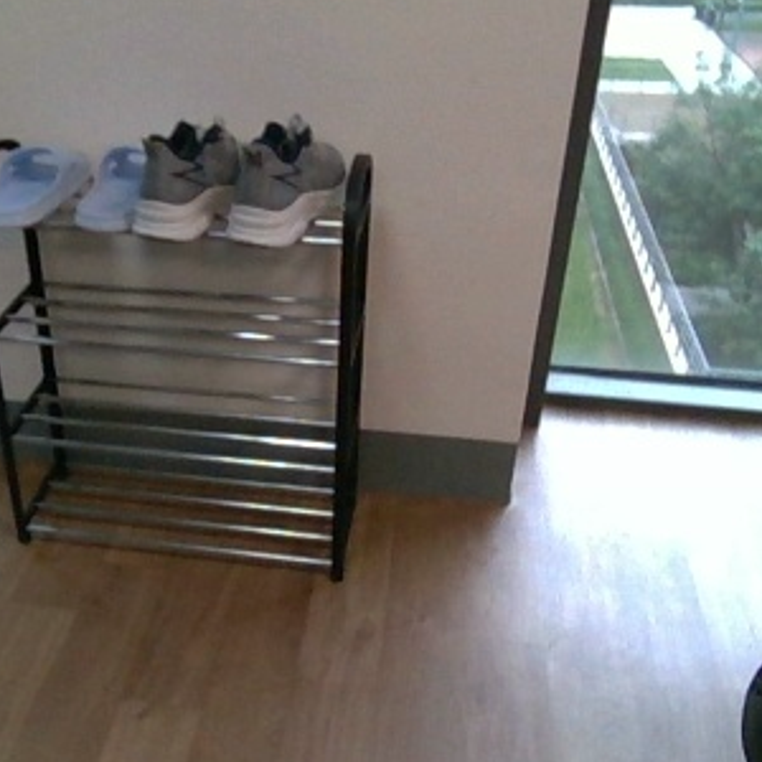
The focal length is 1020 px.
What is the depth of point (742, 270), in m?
1.63
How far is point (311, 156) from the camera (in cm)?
113.1
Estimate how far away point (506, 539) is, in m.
1.44
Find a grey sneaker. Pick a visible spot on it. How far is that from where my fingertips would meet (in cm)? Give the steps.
Where the fingertips would meet: pixel (323, 686), depth ≈ 10.0 cm
Grey sneaker: pixel (189, 173), depth ≈ 111.1 cm
Ahead = object depth - fingertip depth = 111.1 - 10.0 = 101.1 cm
Right of the fingertips ≈ -6.9 cm
Down from the fingertips ≈ -33.5 cm
Distance = √(ahead² + right² + down²) = √(101.1² + (-6.9)² + (-33.5)²) = 106.7 cm
